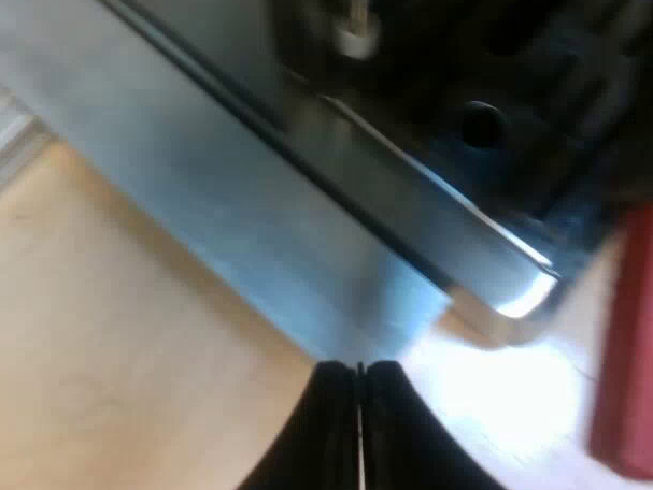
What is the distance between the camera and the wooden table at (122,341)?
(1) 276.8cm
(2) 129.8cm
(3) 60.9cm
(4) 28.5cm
(4)
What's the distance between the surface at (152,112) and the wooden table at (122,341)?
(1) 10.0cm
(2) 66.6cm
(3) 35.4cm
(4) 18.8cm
(1)
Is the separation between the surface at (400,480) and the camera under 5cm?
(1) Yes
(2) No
(2)
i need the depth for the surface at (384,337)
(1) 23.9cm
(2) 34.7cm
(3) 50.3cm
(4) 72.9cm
(1)
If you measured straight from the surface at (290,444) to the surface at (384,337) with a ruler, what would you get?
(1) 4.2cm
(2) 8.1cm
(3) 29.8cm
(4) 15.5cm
(4)
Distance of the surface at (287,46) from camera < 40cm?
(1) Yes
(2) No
(1)
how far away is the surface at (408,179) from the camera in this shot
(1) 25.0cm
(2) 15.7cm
(1)
